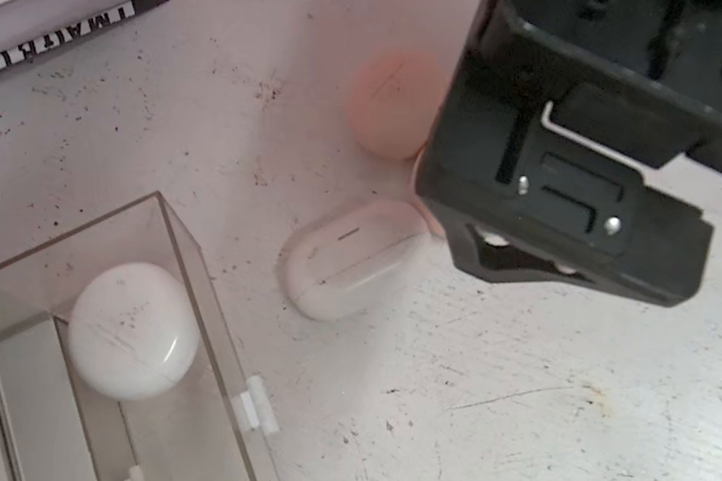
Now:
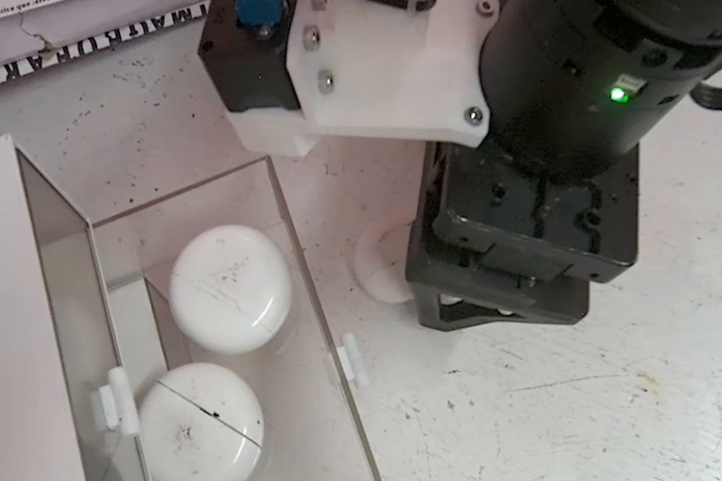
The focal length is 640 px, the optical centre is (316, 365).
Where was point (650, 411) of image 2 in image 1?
[595, 423]
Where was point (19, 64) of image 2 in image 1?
out of view
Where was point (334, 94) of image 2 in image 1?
moved
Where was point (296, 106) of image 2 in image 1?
moved
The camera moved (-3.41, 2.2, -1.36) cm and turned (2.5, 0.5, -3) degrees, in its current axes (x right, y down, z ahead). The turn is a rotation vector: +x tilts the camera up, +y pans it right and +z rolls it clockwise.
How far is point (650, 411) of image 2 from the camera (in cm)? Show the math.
Match in image 1: (595, 423)
Lens distortion: small
Corrected for the turn = (595, 423) rotated by (-2.5, -0.5, 3) degrees = (586, 465)
Shift in x = 586 - 650 = -64 px
Pixels from centre = 586 - 316 = 270 px
Depth = (focal length × move right - pixels from centre × move ahead) / shift = (640 × (-3.41) - 270 × (-1.36)) / (-64) = (-2182.4 - (-367.2)) / (-64) = -1815.2 / (-64) = 28.4 cm
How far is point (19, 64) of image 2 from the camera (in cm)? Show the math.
Match in image 1: out of view, so can't triangulate
Depth by eye ≈ 34.8 cm
